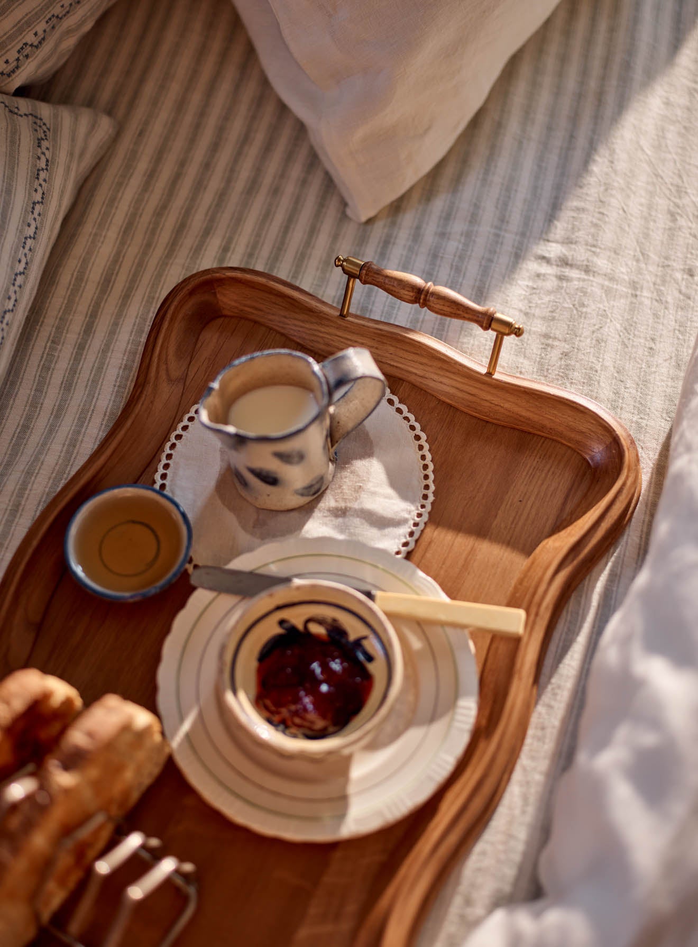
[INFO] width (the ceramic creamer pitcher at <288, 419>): 11 cm
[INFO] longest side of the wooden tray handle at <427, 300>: 13 cm
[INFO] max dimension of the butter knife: 19 cm
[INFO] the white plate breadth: 18 cm
